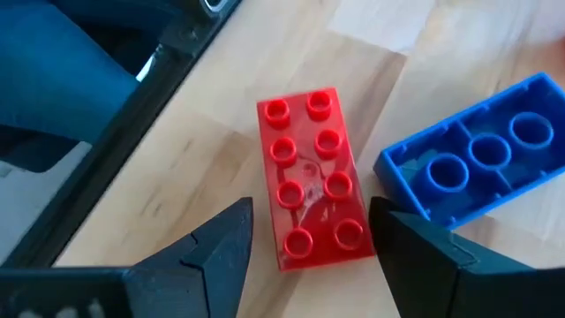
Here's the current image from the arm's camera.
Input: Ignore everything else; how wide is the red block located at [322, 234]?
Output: 1.2 inches
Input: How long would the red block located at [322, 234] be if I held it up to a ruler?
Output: 2.4 inches
